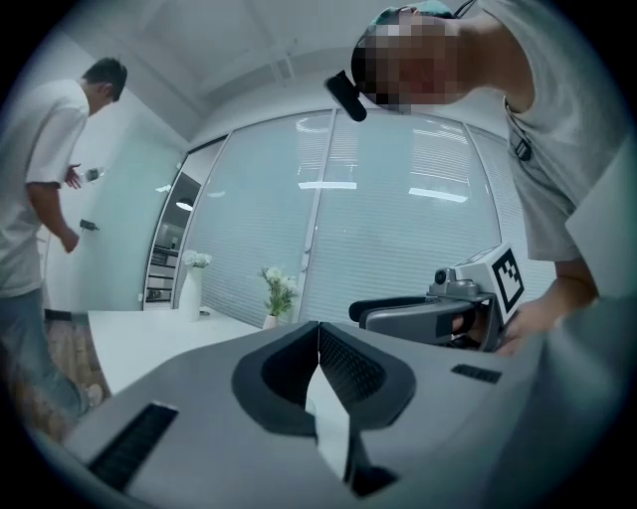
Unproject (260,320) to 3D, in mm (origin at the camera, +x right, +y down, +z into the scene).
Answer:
(-308, 368, 735)

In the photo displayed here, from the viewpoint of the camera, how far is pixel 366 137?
0.84 meters

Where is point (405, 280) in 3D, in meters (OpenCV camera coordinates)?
(0.403, 0.132, 0.626)

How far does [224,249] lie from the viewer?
2.924 feet

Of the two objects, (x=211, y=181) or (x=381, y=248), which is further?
(x=211, y=181)

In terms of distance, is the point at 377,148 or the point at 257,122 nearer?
the point at 377,148

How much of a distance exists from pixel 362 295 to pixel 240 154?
143.0cm

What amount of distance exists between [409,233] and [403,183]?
0.964ft

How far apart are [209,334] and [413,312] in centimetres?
66.1

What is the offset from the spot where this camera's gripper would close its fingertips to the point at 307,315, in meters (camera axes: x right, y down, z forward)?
(-0.060, 0.254, 0.582)

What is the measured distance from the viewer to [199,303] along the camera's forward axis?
54.2 centimetres

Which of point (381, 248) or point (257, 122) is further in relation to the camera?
point (257, 122)

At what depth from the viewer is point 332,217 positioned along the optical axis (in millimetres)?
767

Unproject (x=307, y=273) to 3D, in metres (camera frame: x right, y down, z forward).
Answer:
(-0.053, 0.107, 0.734)

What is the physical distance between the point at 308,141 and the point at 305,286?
98.8 cm

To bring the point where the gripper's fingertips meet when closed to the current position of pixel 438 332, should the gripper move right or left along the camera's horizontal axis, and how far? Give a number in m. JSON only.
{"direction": "right", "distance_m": 0.083}

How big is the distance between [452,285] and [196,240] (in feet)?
4.57

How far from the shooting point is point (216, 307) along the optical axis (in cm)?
81.2

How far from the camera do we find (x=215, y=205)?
3.300 feet

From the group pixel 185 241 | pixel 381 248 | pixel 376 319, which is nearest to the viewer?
pixel 376 319

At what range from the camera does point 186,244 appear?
100.9cm

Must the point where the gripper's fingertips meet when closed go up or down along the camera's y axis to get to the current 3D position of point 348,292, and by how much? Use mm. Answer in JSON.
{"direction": "down", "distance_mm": 135}

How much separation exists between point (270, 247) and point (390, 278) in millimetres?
642

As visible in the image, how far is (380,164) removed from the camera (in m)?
0.77

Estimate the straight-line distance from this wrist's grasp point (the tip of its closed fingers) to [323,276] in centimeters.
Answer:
60.8

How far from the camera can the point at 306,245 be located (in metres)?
0.76

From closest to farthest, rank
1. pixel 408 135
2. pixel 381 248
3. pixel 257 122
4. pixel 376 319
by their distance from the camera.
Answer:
pixel 376 319 → pixel 381 248 → pixel 408 135 → pixel 257 122
